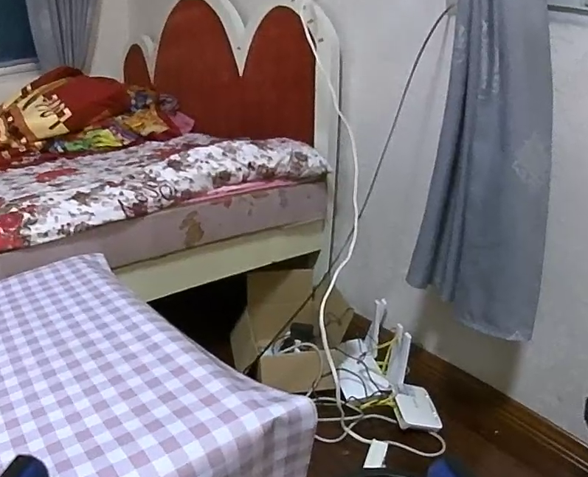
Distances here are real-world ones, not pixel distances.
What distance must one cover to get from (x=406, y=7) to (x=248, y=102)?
2.031 ft

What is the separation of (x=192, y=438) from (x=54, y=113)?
1.47 metres

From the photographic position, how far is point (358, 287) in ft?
4.29

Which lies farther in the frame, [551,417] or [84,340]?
[551,417]

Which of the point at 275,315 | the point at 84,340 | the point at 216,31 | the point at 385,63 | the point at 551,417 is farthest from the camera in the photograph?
the point at 216,31

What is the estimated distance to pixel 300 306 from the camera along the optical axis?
4.225ft

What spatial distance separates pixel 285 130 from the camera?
132.1 centimetres

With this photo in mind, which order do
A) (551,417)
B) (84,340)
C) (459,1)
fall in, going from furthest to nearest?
(551,417)
(459,1)
(84,340)

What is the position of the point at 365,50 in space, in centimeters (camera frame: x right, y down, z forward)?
(19.8, -50.4, 111.9)

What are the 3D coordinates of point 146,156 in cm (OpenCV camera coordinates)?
(-43.4, -25.9, 130.2)

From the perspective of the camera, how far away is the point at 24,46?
185.8cm

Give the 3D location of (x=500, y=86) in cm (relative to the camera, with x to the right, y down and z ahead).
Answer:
(37.5, -28.8, 72.8)

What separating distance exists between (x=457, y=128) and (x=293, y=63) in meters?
0.60

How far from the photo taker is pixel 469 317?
2.717ft

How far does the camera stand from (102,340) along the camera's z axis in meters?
0.48

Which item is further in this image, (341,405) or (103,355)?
(341,405)

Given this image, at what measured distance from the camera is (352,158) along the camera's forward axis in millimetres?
1232

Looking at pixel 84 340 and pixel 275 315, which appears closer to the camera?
pixel 84 340

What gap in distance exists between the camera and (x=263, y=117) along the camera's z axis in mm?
1379

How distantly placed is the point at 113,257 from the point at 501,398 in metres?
0.95

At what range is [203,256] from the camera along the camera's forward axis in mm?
1024

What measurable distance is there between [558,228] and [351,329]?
0.70 meters

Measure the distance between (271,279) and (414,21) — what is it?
2.616 feet
